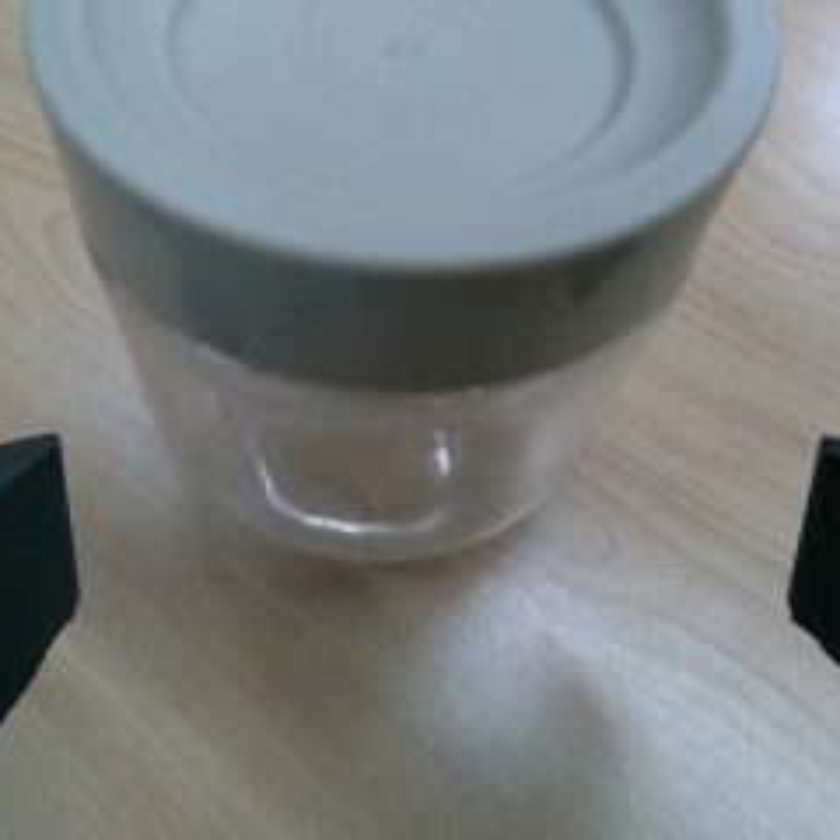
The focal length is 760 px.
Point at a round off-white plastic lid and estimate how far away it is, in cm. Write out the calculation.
Pixel: (411, 134)
Edges: (68, 134), (754, 134)
Size in the image = 754 − 68 = 686 px
Real size ≈ 6.7 cm
Depth = focal length × real size ÷ size in the image = 760 × 6.7 ÷ 686 = 7.4 cm
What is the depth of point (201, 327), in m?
0.079
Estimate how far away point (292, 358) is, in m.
0.077
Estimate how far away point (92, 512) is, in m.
0.143
